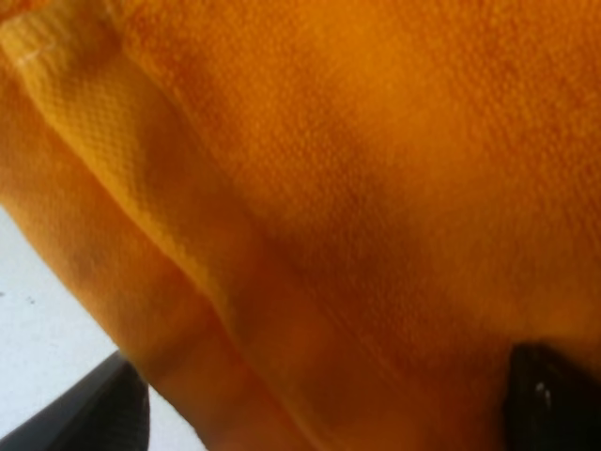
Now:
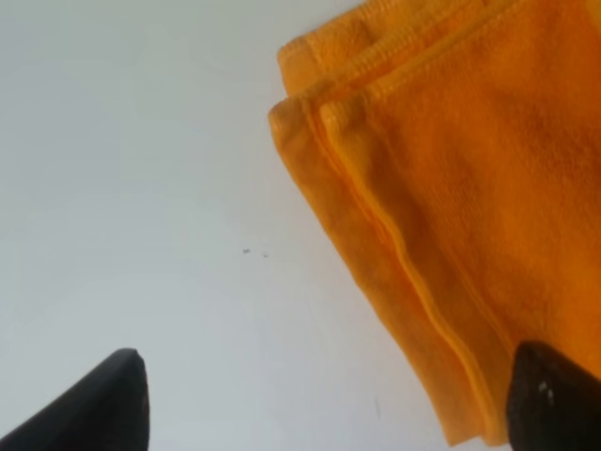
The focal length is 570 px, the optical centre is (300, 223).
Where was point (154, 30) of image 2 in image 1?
out of view
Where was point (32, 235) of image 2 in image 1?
out of view
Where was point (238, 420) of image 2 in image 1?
out of view
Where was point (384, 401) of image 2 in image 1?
out of view
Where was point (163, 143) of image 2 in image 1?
out of view
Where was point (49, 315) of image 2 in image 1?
out of view
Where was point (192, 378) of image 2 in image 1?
out of view
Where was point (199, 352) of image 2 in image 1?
out of view
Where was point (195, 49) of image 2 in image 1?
out of view
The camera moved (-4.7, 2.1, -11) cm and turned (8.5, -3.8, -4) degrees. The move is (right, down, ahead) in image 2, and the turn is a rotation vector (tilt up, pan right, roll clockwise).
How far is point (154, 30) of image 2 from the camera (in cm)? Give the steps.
Same point in image 1: out of view, so can't triangulate
Depth by eye ≈ 27.6 cm
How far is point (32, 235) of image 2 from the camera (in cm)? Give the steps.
Same point in image 1: out of view, so can't triangulate
Depth by eye ≈ 30.1 cm
